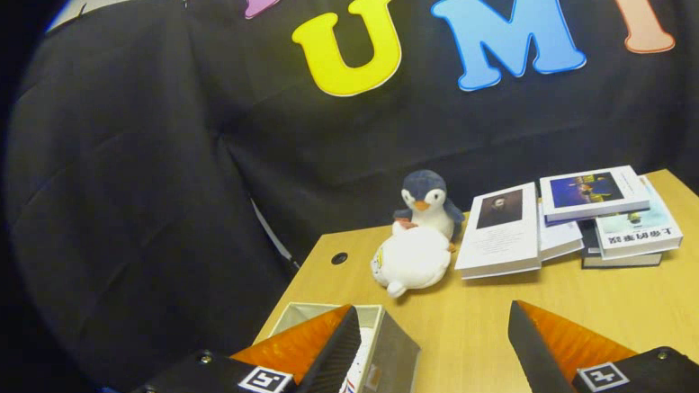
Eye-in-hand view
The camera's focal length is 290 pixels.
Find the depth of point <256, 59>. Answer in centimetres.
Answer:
87.8
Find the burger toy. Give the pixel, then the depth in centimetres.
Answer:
Burger toy not visible
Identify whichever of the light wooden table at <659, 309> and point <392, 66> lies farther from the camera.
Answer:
point <392, 66>
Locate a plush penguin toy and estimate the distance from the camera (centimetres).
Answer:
<425, 206>, 64.9 centimetres
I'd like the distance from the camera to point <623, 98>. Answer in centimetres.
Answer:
48.0
